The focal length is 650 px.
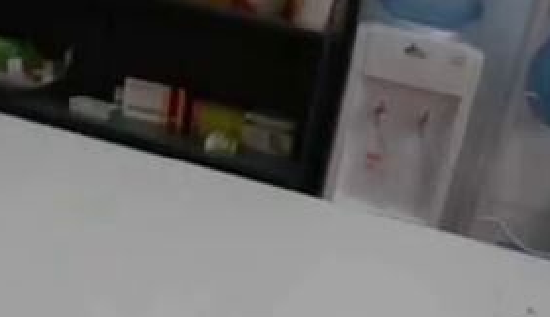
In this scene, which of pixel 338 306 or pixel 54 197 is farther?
pixel 54 197

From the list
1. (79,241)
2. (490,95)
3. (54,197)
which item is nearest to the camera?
(79,241)

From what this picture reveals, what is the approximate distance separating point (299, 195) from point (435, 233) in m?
0.139

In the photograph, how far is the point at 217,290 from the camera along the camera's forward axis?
44.8cm

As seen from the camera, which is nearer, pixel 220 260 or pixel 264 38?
pixel 220 260

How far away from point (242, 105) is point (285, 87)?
0.148m

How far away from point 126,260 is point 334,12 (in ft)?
4.178

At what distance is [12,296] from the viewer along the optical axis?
0.403 m

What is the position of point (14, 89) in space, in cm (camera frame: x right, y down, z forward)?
(-76.0, -19.5, 196.7)

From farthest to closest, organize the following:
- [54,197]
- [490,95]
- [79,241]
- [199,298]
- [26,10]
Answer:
[26,10]
[490,95]
[54,197]
[79,241]
[199,298]

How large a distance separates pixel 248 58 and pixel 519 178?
2.888 ft

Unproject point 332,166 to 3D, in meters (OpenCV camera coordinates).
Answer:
(0.148, 0.023, 1.619)

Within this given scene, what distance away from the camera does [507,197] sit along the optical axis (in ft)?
6.251

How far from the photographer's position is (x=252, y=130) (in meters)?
1.910

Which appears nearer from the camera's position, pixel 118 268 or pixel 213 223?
pixel 118 268

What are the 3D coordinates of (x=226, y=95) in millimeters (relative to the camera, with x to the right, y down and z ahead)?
(-142, -184, 2003)

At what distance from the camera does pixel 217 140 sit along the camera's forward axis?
1821 mm

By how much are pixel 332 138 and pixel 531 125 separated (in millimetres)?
635

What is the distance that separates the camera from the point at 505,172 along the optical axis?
1.887 meters

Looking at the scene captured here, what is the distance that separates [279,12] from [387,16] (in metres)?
0.342

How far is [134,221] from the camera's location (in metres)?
0.531

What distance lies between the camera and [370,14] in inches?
64.61

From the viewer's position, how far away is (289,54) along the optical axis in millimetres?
1916
